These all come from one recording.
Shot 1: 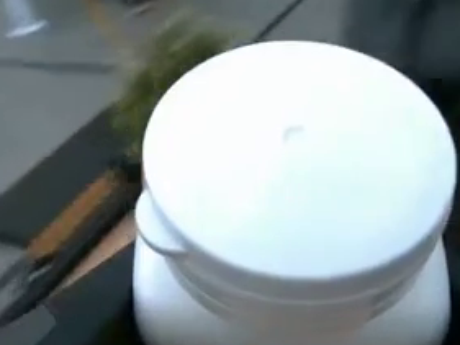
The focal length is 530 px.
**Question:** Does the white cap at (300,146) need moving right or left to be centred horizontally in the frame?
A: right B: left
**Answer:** B

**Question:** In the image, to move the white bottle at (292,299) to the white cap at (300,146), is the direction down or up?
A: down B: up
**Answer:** B

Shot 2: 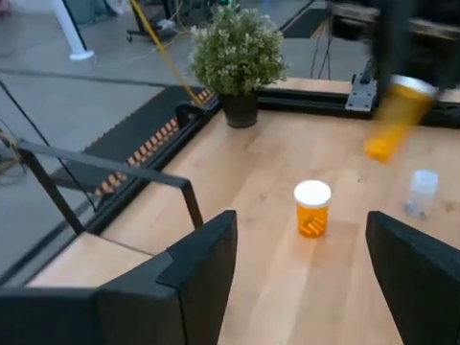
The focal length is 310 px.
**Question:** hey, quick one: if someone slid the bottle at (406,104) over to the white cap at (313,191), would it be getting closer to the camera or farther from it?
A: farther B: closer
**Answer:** A

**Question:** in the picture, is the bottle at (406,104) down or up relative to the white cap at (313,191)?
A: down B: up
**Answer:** B

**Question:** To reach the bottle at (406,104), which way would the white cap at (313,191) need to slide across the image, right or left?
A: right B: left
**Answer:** A

